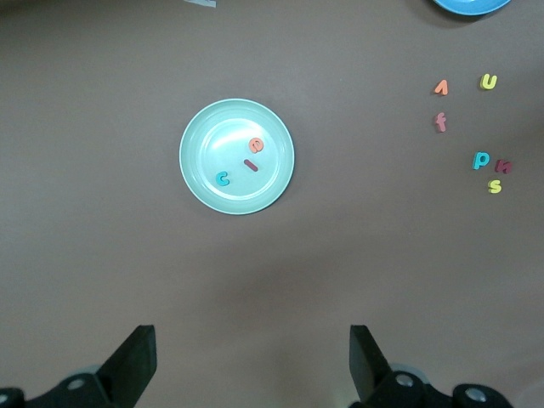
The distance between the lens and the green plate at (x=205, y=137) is 58 centimeters.
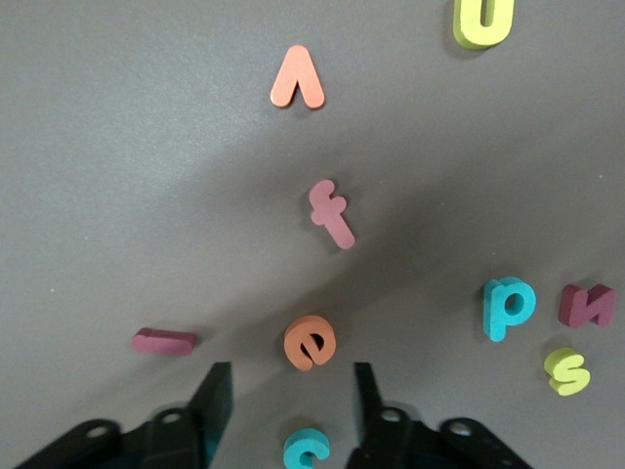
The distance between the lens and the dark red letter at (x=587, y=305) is 19 centimeters.
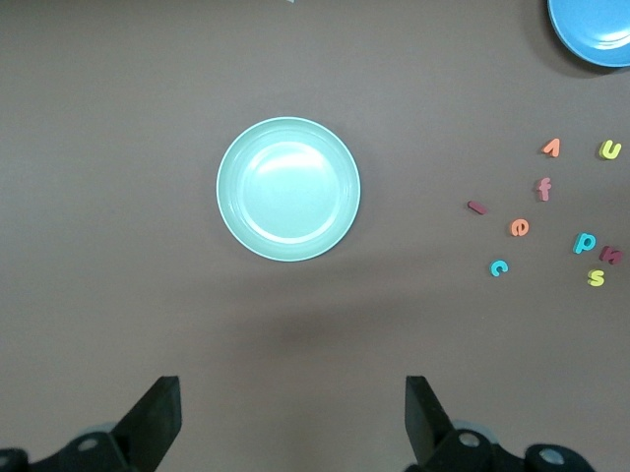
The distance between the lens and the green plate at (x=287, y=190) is 54 centimeters.
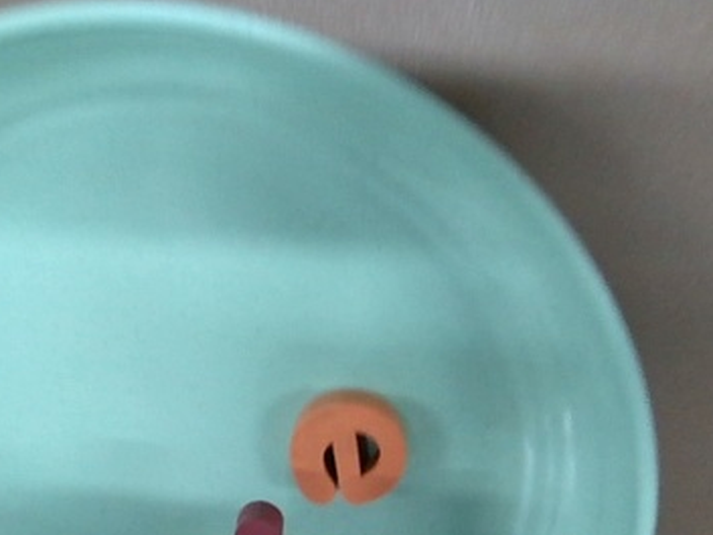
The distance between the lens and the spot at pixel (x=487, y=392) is 17 centimeters.
